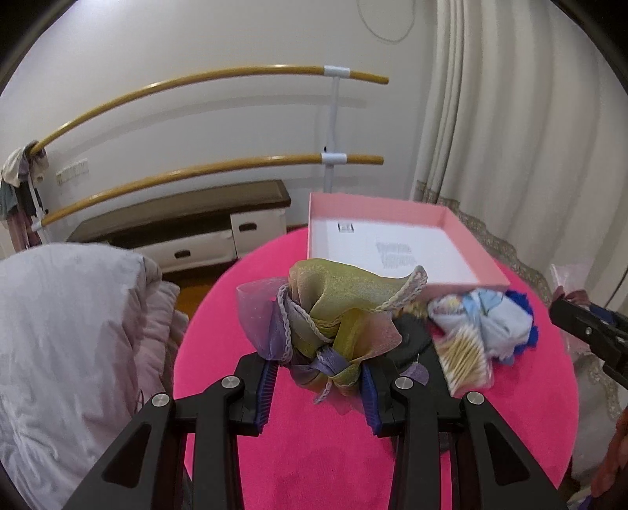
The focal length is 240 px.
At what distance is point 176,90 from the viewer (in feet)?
3.217

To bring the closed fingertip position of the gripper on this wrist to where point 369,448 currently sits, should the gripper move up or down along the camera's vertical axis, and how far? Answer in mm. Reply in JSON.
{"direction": "down", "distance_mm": 123}

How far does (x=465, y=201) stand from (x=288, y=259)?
4.539 ft

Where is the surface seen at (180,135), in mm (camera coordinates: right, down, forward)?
(-857, -859, 1192)

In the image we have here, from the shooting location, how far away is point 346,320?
8.8 centimetres

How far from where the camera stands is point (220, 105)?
115.4cm

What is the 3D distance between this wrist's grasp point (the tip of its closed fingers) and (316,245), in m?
0.282

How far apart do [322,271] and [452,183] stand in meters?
1.612

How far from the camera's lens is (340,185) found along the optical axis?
1786 mm

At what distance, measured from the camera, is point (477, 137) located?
1033mm

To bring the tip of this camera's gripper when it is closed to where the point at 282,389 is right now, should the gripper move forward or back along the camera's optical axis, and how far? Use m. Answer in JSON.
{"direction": "forward", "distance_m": 0.085}

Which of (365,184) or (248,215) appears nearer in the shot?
(248,215)

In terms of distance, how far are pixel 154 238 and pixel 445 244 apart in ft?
4.891

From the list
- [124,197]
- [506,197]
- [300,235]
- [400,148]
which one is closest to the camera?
[300,235]

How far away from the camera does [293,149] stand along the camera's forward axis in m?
1.490

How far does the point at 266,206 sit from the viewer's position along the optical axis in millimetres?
1338

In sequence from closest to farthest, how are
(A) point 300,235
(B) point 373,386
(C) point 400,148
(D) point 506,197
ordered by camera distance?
(B) point 373,386
(A) point 300,235
(D) point 506,197
(C) point 400,148

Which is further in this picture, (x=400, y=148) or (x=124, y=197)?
(x=400, y=148)

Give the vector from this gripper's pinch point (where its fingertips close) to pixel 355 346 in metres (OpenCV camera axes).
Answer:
(0.015, -0.006, -0.041)

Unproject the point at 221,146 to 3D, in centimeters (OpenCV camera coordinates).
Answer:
(-60.6, -80.4, 133.5)

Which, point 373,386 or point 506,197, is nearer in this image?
point 373,386

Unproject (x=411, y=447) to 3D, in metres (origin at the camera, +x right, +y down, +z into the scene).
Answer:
(0.025, 0.046, 0.048)

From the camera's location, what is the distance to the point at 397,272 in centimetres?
36.6

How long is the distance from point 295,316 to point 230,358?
189 millimetres

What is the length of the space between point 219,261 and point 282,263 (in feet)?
4.067

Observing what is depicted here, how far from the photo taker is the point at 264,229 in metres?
1.444

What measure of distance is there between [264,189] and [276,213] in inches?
6.80
